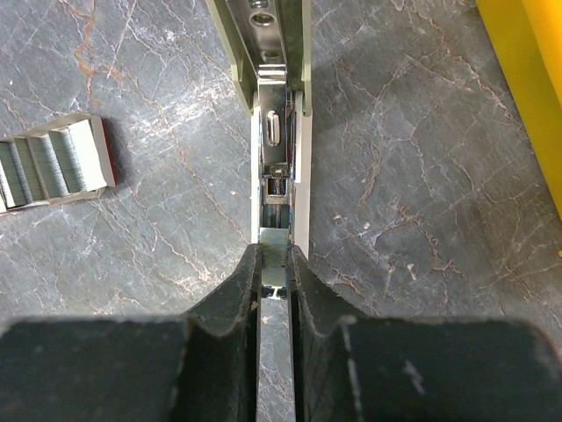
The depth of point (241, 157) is 7.1 in.
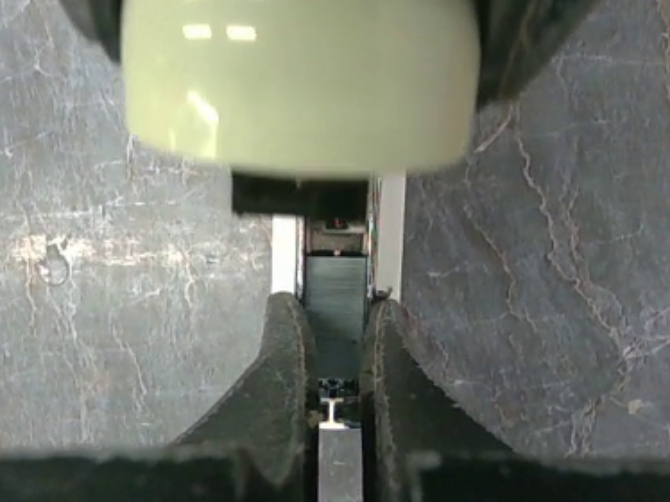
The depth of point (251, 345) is 6.8 in.
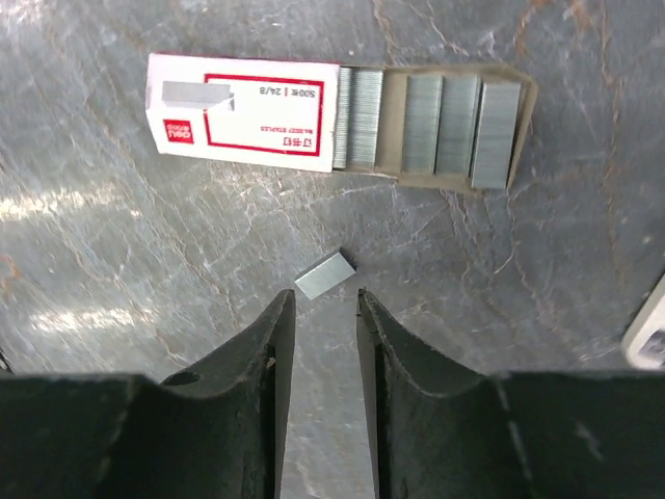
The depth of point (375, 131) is 6.1 in.
